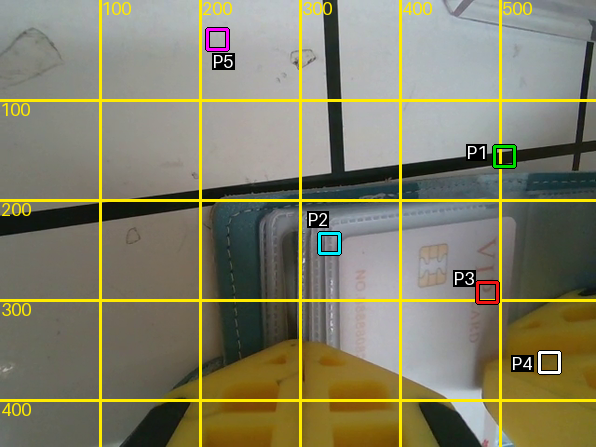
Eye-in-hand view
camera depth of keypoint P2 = 86mm
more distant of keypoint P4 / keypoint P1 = keypoint P1
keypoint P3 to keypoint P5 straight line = 96mm
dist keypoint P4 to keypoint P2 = 69mm
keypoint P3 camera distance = 103mm
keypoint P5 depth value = 79mm
